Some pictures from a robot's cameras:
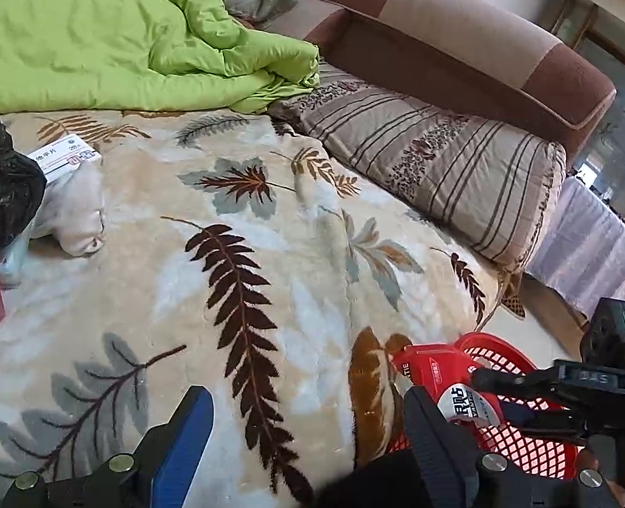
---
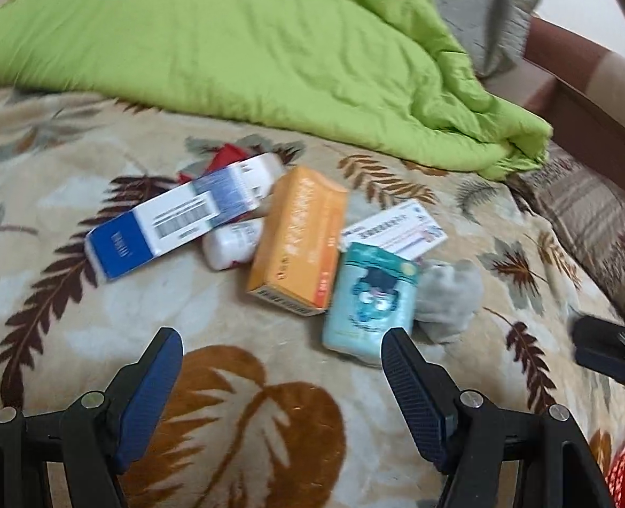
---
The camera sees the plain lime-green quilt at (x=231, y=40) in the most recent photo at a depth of 15.9 in.
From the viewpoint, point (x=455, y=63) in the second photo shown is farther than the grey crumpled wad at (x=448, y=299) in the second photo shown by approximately 14.3 in.
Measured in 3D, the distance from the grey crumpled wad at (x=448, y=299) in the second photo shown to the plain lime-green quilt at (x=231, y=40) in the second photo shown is 17.7 in.
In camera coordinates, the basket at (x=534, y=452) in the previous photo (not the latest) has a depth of 12.1 in.
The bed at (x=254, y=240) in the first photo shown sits 12.4 in from the camera.
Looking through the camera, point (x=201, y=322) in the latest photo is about 7.3 in away.
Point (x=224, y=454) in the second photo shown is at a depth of 5.2 in.
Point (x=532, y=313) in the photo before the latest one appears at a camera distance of 68.4 in.
